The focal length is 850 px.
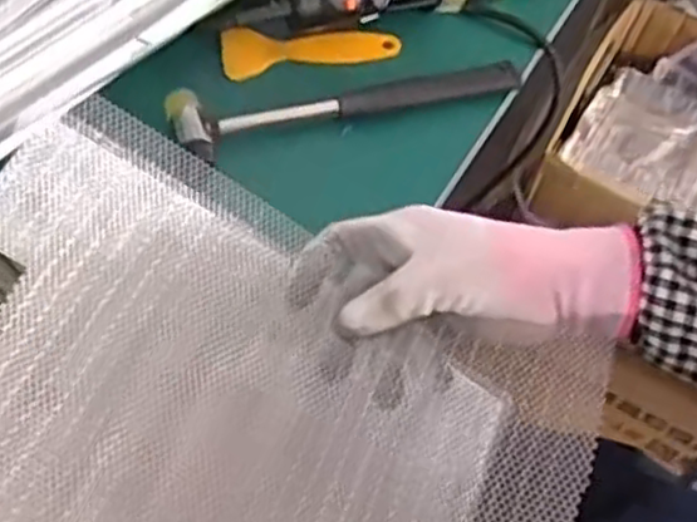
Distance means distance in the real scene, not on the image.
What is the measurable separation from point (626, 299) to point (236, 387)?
0.208m

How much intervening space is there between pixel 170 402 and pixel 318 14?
0.298m

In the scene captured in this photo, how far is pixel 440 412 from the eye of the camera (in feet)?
1.535

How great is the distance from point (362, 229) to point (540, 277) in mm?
96

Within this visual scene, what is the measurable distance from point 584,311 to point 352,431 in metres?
0.137

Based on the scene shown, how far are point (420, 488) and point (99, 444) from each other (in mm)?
168

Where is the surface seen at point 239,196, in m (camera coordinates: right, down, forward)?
(-0.059, -0.034, 0.450)

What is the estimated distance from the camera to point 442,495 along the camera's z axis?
455 millimetres

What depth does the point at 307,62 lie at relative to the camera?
24.55 inches

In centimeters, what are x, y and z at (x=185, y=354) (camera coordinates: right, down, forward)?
(-8.9, 5.1, 46.0)

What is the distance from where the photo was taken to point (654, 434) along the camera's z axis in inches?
35.52

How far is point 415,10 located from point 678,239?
287mm

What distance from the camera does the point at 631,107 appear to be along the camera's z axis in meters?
0.829

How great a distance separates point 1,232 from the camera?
0.445 m

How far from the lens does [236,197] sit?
451 millimetres

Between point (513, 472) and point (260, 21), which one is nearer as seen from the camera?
point (513, 472)

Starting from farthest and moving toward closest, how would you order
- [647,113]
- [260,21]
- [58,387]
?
1. [647,113]
2. [260,21]
3. [58,387]

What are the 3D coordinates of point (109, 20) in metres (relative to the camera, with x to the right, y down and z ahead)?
(-0.156, -0.157, 0.540)

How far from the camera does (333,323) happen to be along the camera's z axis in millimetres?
467

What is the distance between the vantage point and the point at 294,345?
46.7cm

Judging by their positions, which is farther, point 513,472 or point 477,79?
point 477,79

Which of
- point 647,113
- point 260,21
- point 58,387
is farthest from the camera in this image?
point 647,113

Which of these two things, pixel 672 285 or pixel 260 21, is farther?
pixel 260 21
